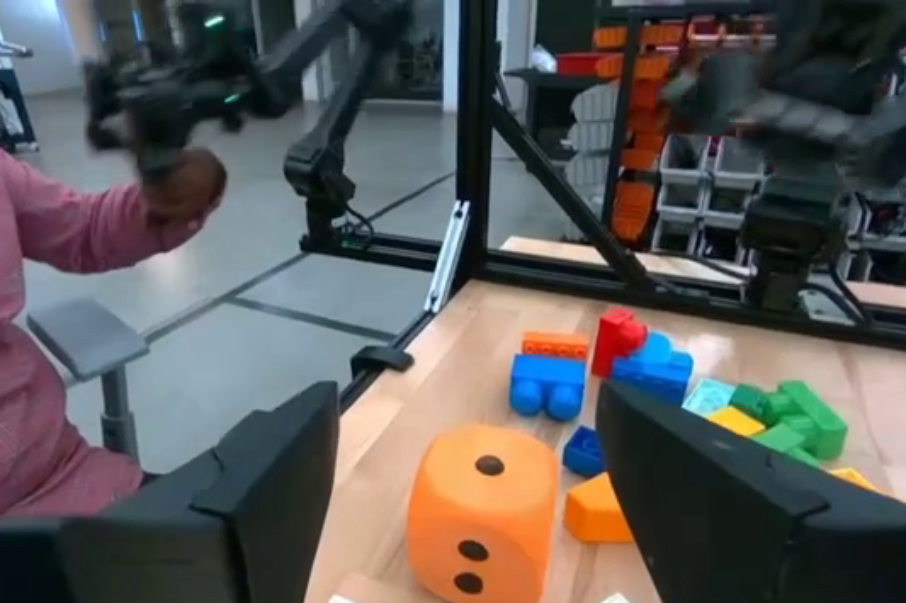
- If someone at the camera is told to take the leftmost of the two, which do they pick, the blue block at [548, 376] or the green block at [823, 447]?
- the blue block
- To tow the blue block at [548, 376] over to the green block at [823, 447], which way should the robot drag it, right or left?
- right
